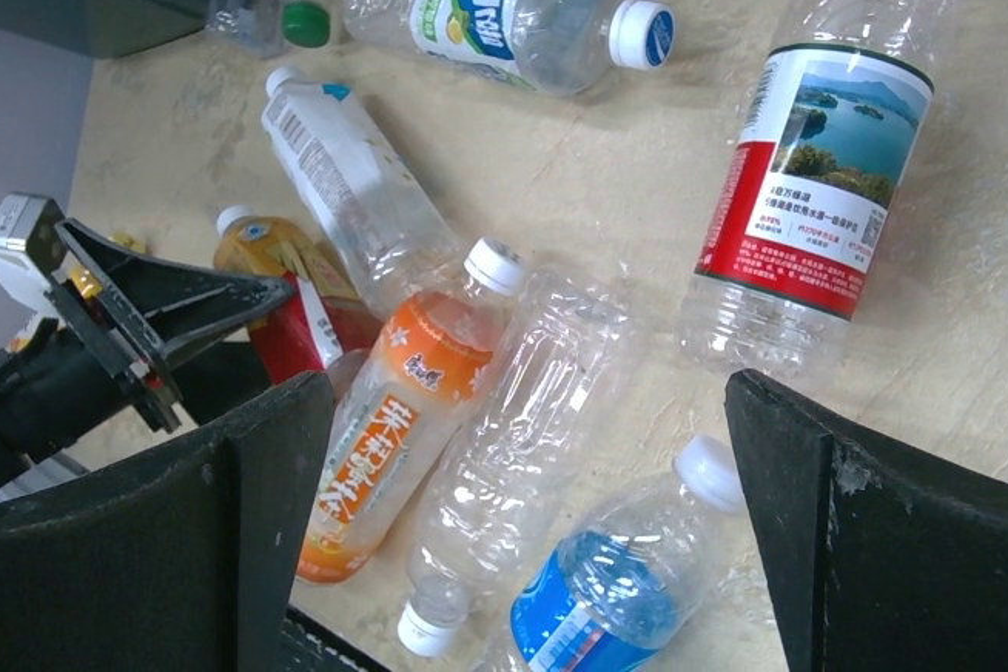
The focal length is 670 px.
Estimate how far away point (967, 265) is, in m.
0.258
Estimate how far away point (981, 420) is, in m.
0.251
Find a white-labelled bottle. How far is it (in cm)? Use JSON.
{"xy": [842, 97], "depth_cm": 23.1}
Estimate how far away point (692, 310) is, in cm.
26.3
